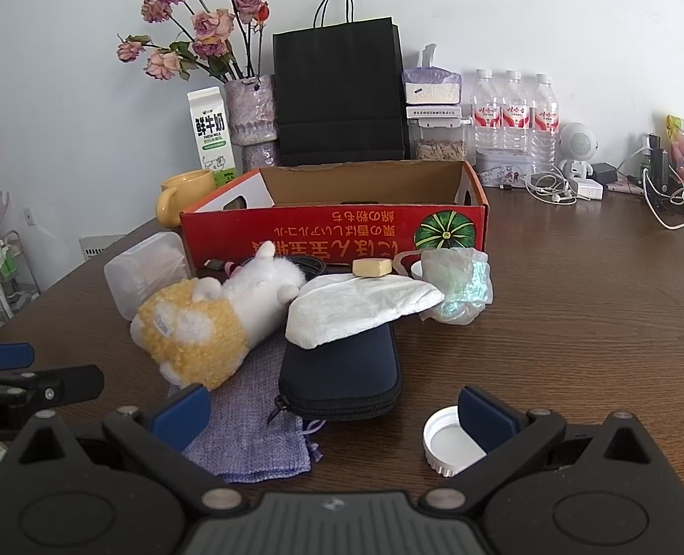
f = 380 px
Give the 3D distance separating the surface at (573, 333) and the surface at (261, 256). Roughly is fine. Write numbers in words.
Two hundred fifty-four millimetres.

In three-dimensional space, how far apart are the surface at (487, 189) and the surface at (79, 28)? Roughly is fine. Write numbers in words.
One thousand three hundred seven millimetres.

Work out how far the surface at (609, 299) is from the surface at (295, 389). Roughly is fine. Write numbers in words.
Three hundred six millimetres.

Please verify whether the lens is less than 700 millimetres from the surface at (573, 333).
Yes.

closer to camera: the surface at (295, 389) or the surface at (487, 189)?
The surface at (295, 389).

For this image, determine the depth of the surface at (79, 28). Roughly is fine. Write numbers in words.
Eight hundred fourteen millimetres.

